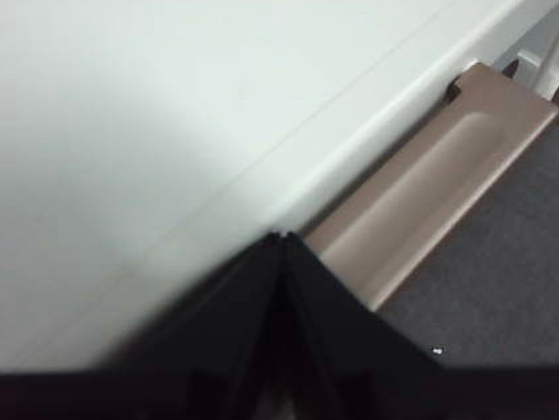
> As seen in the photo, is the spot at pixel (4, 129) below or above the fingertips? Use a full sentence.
The spot at pixel (4, 129) appears above the fingertips in the photo.
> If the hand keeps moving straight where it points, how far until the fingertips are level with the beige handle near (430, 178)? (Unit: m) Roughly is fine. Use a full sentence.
Looking down the gripper's axis, the fingertips are behind the beige handle near (430, 178) by 0.03 m.
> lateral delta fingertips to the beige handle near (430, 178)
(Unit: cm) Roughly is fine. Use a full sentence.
With respect to the gripper tips, the lateral displacement of the beige handle near (430, 178) is 4 cm to the right.
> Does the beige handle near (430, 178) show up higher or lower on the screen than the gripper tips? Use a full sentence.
The beige handle near (430, 178) is higher in the picture.
